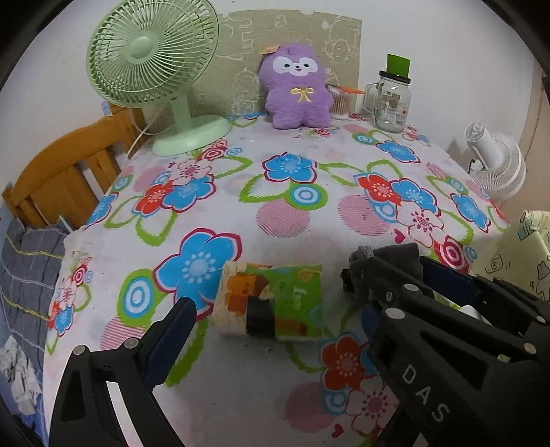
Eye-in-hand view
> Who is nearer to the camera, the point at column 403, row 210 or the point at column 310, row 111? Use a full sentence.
Comparing how far the point at column 403, row 210 and the point at column 310, row 111 are from the camera, the nearer is the point at column 403, row 210.
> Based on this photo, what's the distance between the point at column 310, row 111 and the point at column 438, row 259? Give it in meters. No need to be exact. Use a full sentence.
In the real scene, the point at column 310, row 111 and the point at column 438, row 259 are separated by 0.33 m, point to point.
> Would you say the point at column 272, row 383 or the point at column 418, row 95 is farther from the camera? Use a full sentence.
Out of the point at column 272, row 383 and the point at column 418, row 95, the one further from the camera is the point at column 418, row 95.
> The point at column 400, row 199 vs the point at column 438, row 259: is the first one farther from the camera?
yes
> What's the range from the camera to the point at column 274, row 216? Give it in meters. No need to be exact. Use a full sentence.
The distance between the lens and the point at column 274, row 216 is 0.21 m.
